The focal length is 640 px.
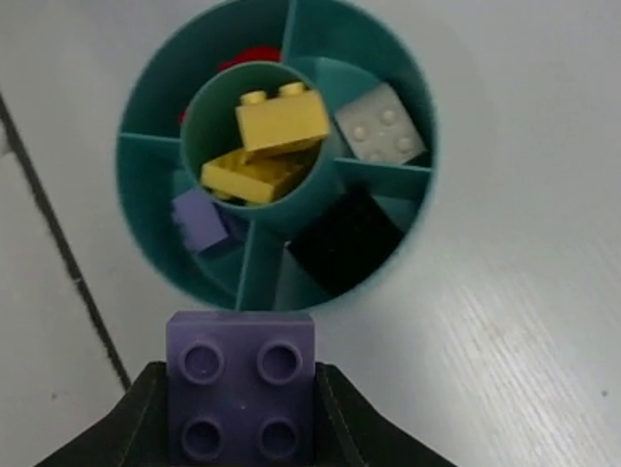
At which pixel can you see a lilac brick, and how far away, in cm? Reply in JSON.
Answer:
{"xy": [201, 221], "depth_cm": 31.9}

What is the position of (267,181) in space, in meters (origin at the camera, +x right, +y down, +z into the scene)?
(-0.018, -0.021, 0.261)

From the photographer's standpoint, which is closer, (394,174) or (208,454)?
(208,454)

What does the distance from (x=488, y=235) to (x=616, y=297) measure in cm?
7.2

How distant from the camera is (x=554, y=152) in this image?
0.356 m

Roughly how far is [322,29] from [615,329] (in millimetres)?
213

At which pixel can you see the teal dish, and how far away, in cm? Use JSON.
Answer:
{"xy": [366, 42], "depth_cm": 31.1}

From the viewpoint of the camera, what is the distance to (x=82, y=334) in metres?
0.381

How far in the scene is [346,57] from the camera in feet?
1.101

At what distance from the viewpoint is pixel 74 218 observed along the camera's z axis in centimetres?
39.6

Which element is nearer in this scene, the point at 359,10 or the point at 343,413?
the point at 343,413

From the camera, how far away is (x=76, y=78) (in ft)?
1.342

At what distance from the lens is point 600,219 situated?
0.347 m

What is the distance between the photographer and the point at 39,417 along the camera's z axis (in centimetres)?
37.7

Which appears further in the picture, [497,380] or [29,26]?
[29,26]

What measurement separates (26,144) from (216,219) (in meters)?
0.176

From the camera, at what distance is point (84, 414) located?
37.3cm

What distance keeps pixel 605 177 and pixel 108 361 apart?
30.0 cm

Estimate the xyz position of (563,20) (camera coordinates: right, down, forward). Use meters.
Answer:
(0.137, -0.115, 0.365)
